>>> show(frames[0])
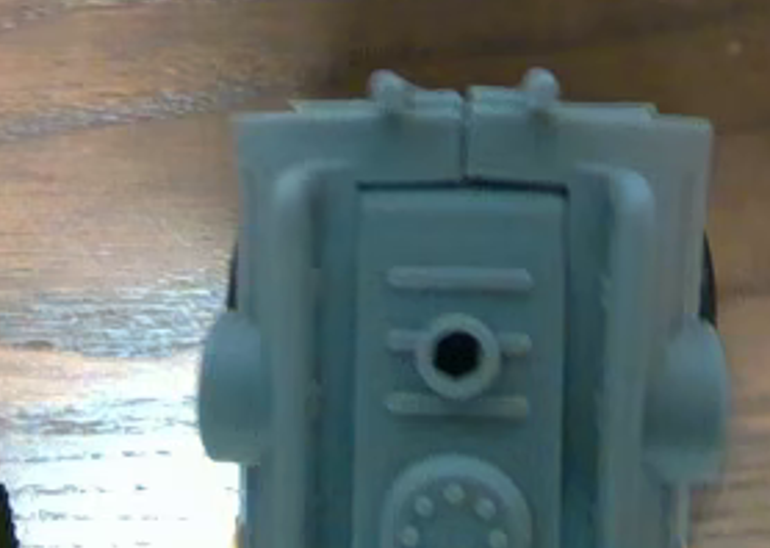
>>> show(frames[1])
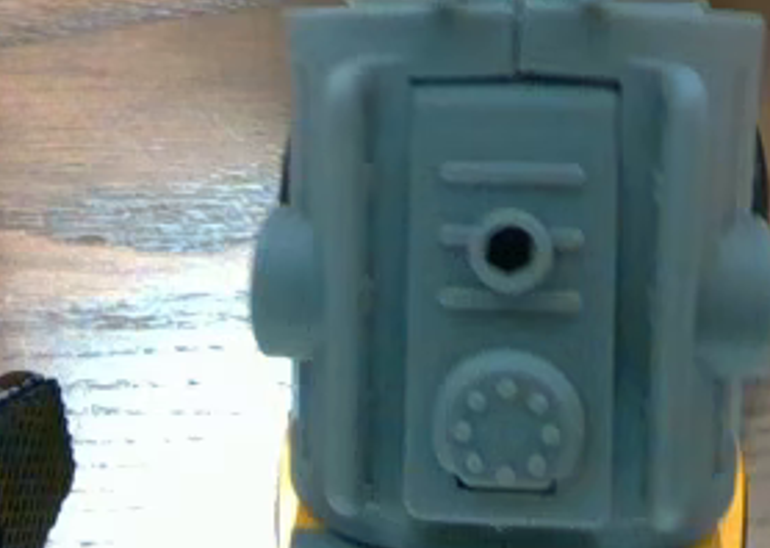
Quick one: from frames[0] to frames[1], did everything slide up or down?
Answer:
Up
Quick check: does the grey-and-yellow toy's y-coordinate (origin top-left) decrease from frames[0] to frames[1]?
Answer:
Yes
